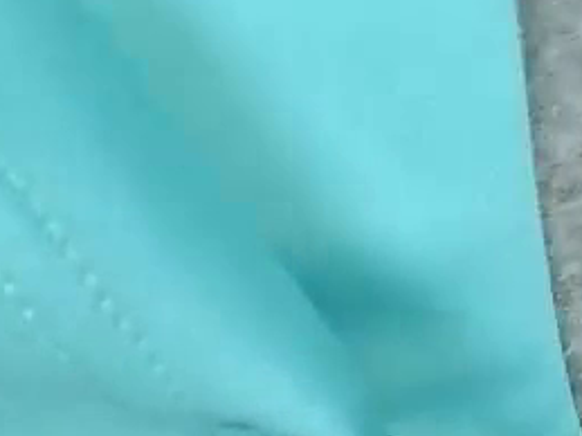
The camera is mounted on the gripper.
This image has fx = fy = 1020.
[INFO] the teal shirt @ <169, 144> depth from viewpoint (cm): 15.8
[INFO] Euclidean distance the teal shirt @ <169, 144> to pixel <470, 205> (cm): 4.7
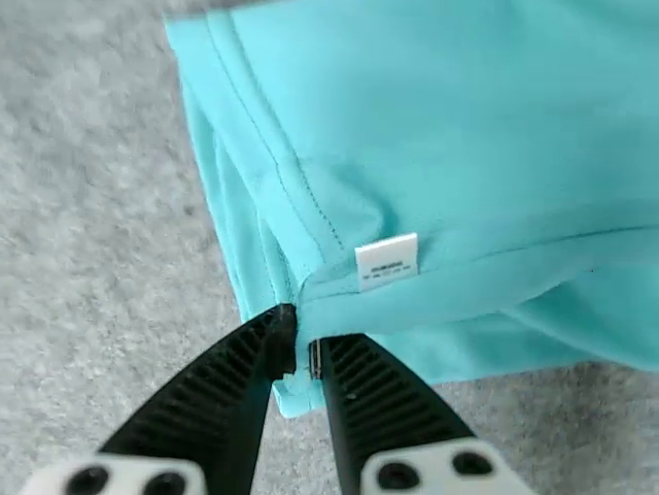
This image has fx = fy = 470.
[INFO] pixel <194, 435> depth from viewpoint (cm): 8.4
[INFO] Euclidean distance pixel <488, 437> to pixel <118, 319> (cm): 16.8
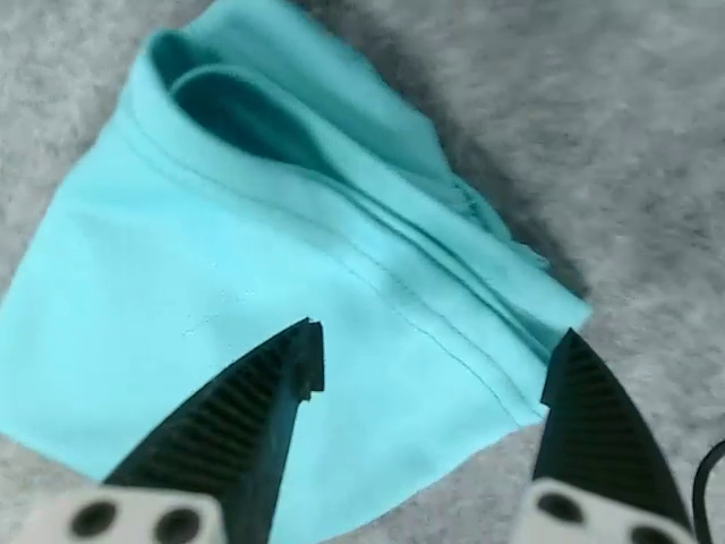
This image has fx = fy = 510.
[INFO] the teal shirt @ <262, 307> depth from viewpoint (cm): 17.5
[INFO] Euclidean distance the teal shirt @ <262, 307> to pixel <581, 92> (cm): 11.6
